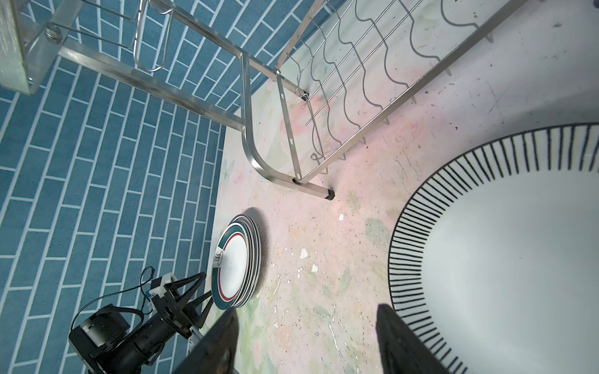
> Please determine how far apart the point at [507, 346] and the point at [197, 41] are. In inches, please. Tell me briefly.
The point at [197, 41] lies at a distance from the point at [507, 346] of about 29.9 inches.
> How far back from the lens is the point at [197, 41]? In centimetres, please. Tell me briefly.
The z-distance from the camera to the point at [197, 41] is 55.2 centimetres.
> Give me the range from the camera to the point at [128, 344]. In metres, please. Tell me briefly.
Measured from the camera, the point at [128, 344] is 0.353 metres away.
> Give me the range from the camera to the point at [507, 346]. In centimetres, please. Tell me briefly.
The distance between the lens and the point at [507, 346] is 16.4 centimetres.
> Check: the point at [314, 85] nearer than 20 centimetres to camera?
nope
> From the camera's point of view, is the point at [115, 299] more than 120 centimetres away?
nope
